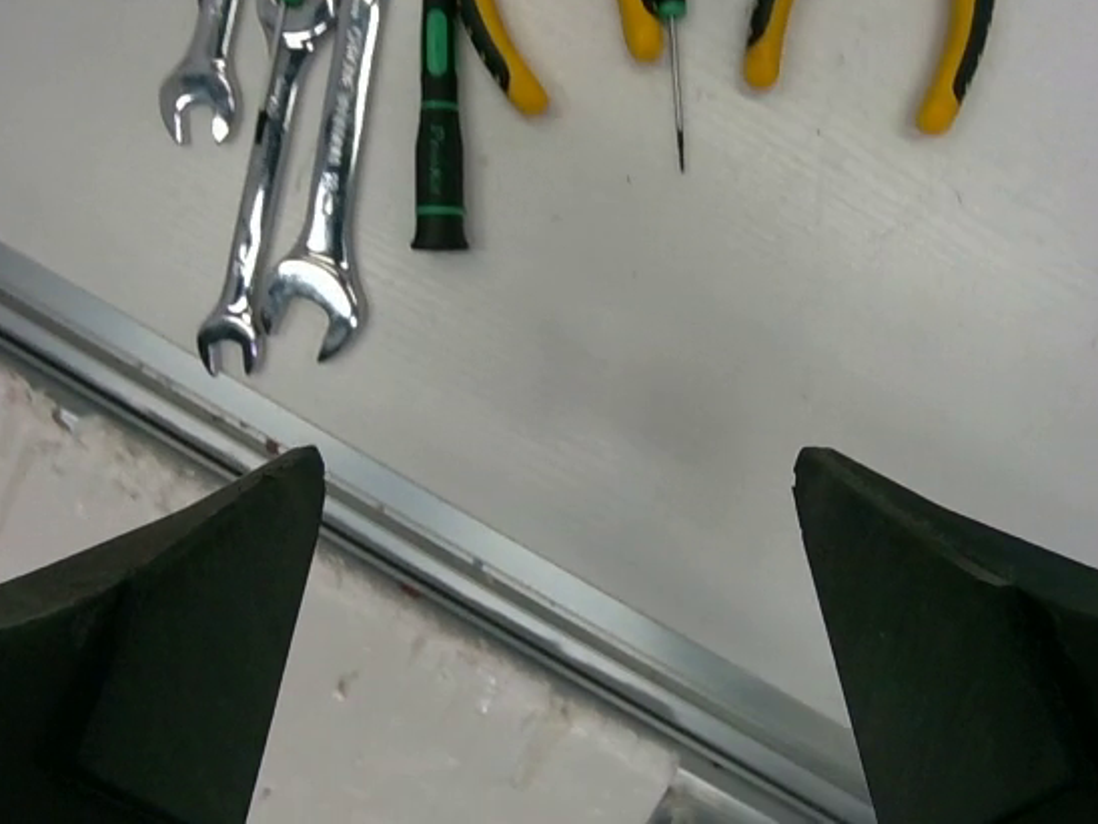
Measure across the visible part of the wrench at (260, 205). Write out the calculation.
Physical size ≈ 12.2 cm
Edges: (236, 343), (297, 6)
Size in pixels = sqrt((297 - 236)^2 + (343 - 6)^2) = 342 px
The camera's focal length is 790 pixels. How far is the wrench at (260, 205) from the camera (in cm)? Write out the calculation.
Distance = focal length * physical size / size in pixels = 790 * 12.2 / 342 = 28.2 cm
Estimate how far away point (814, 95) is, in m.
0.256
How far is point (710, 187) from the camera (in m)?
0.264
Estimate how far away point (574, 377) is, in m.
0.277
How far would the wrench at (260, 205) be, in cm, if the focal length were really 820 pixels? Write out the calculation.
Distance = focal length * physical size / size in pixels = 820 * 12.2 / 342 = 29.3 cm
